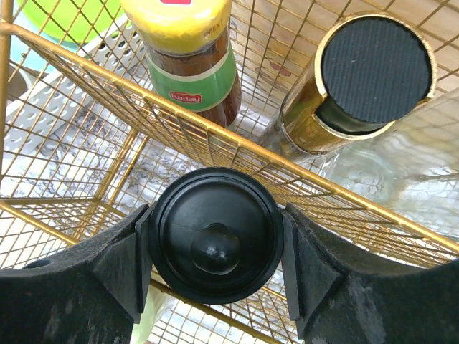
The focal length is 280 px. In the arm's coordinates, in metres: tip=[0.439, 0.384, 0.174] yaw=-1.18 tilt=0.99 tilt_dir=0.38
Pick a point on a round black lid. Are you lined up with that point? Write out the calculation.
Round black lid: at (216, 238)
Spot straight below the gripper: (220, 210)
Error right in the picture ≈ -0.001 m
Error up in the picture ≈ -0.010 m
Picture right, in the arm's axes = (cos(yaw), sin(yaw)) = (cos(-1.18), sin(-1.18)) = (0.381, -0.925)
Picture up, in the arm's axes = (-sin(yaw), cos(yaw)) = (0.925, 0.381)
Move = error right * picture right + error up * picture up = -0.001 * (0.381, -0.925) + (-0.010) * (0.925, 0.381) = (-0.010, -0.003) m
Goal = tip + move = (0.439, 0.384) + (-0.010, -0.003) = (0.429, 0.381) m
Length of the move = sqrt((-0.010)^2 + (-0.003)^2) = 0.010 m
Lined up (within 0.02 m)? 0.010 < 0.02, so yes
